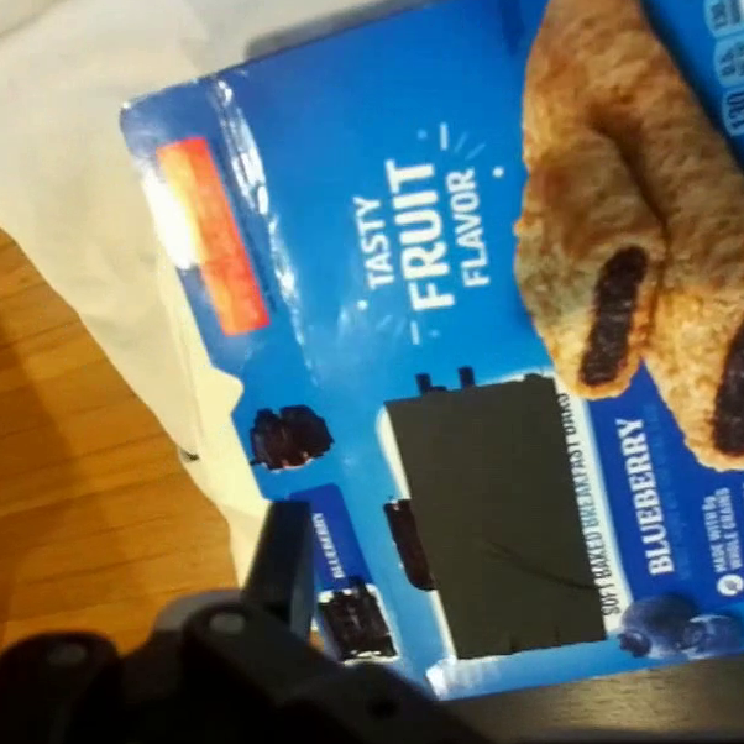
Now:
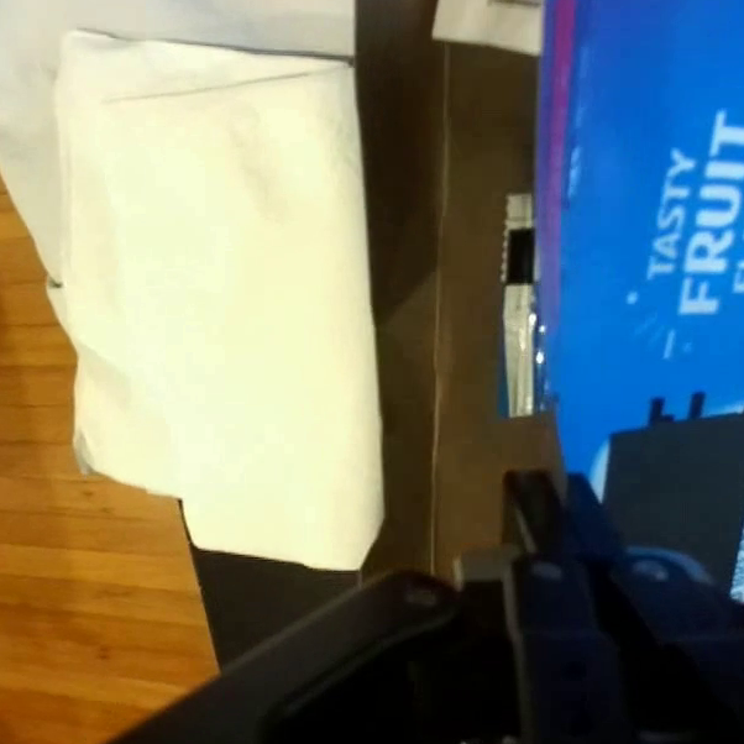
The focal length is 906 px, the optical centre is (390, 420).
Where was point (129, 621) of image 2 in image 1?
hidden
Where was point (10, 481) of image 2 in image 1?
[111, 605]
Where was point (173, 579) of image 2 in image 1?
hidden
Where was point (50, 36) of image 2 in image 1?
[145, 220]
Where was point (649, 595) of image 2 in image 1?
on the gripper
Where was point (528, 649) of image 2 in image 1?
on the gripper
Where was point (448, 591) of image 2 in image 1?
on the gripper
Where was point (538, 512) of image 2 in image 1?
on the gripper
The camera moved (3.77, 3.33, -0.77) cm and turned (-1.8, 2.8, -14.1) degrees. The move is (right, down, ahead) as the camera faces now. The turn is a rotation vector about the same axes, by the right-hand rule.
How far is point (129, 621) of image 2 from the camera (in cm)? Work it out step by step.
Same point in image 1: hidden, so can't triangulate
Depth by eye ≈ 161.4 cm
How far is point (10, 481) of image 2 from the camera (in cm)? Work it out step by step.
Same point in image 1: (111, 605)
Lens distortion: small
Without the rotation = (111, 605) rotated by (1.8, -2.8, 14.1) degrees = (30, 499)
Disparity in x = 30 - 10 = 20 px
Pixels from centre = 30 - 390 = -360 px
Depth = (focal length · move right - pixels from centre · move ahead) / disparity = (906 · 3.77 - (-360) · (-0.77)) / 20 = (3415.62 - 277.2) / 20 = 3138.42 / 20 = 156.9 cm
